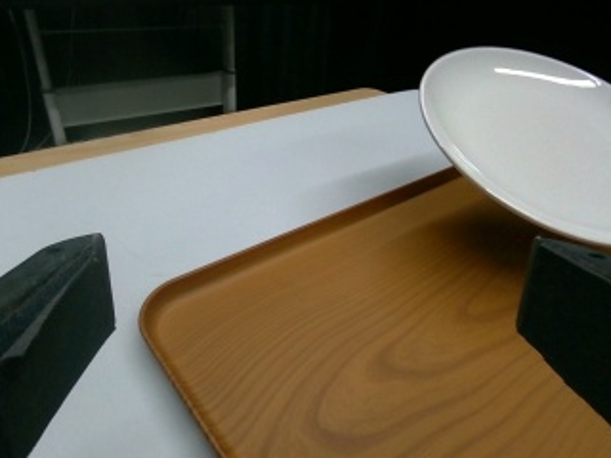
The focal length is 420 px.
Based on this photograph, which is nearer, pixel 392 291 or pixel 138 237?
pixel 392 291

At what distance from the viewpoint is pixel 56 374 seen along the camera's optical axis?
0.064 metres

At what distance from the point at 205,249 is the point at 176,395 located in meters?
0.124

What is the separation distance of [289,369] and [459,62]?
289mm

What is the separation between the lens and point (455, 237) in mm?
344

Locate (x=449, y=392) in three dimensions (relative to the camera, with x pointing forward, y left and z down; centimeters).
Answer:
(22.2, -7.5, 8.5)

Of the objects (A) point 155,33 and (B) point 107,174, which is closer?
(B) point 107,174

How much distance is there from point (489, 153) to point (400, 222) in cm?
8.5

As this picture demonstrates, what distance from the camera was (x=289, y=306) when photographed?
26.3 centimetres

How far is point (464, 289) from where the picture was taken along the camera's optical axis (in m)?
0.292

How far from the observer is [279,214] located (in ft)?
1.168

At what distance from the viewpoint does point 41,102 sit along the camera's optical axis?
142.4cm

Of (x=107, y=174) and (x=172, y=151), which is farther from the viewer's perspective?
(x=172, y=151)

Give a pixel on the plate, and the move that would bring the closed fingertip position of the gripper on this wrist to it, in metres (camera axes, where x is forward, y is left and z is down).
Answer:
[556, 144], offset (0.220, -0.192, -0.073)

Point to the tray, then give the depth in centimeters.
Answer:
(384, 344), 24.4 centimeters

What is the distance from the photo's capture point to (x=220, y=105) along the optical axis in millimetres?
1863

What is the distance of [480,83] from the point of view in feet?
1.182

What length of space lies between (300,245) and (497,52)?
24.5cm

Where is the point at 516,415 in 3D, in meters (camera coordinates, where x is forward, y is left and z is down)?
(0.215, -0.105, 0.093)
